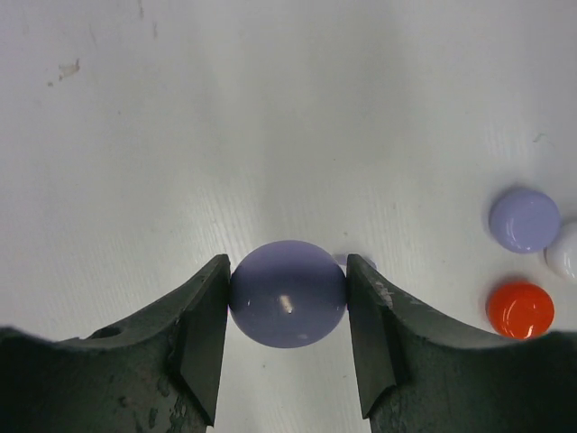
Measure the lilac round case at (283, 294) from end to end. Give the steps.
Real size ≈ 4.4 cm
Edges: (230, 294), (345, 294)
Size in the image = 345 − 230 = 115 px
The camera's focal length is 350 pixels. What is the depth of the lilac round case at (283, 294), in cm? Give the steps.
Depth = focal length × real size ÷ size in the image = 350 × 4.4 ÷ 115 = 13.4 cm
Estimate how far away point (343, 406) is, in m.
0.297
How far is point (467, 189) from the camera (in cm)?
27.3
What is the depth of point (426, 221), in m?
0.276
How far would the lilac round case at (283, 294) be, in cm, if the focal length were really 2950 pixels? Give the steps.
Depth = focal length × real size ÷ size in the image = 2950 × 4.4 ÷ 115 = 112.9 cm
